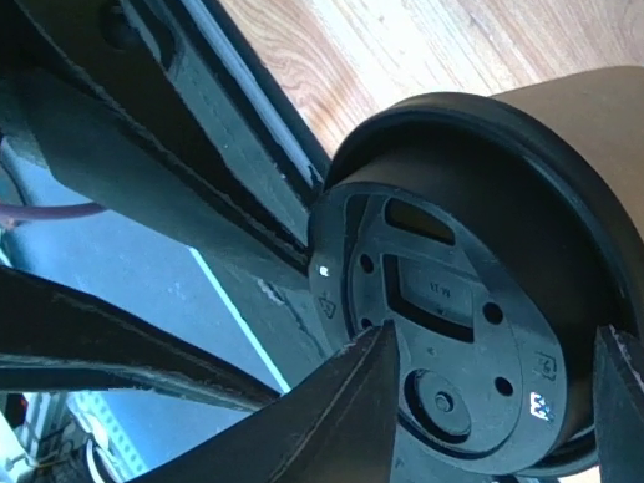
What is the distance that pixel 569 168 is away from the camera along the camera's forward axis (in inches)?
5.78

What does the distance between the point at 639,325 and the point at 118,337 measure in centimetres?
9.6

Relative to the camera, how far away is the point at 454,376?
0.548 ft

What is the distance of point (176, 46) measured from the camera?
17.64 inches

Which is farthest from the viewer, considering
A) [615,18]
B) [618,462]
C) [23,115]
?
[615,18]

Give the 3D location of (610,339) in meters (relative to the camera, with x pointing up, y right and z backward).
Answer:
(-0.016, 0.048, -0.128)

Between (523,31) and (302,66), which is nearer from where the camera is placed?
(523,31)

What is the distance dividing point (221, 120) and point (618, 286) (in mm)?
328

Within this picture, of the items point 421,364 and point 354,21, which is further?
point 354,21

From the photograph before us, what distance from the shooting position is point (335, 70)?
0.353 metres

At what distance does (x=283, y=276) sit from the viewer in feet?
0.643

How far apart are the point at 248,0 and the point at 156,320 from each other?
0.995ft

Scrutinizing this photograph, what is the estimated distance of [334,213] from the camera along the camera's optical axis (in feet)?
0.565

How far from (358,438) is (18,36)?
0.084 m

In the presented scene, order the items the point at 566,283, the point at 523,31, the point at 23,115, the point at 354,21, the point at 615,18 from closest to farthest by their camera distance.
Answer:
the point at 566,283, the point at 23,115, the point at 615,18, the point at 523,31, the point at 354,21

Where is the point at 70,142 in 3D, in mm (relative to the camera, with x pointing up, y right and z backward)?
(19, -47, -170)

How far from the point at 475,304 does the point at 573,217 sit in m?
0.025

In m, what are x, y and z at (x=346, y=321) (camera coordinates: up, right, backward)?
(-0.018, 0.006, -0.187)

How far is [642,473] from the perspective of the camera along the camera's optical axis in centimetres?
8.5

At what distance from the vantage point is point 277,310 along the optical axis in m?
0.465

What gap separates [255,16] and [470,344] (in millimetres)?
264

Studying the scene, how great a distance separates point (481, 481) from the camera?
380 millimetres

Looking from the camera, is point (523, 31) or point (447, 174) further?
point (523, 31)
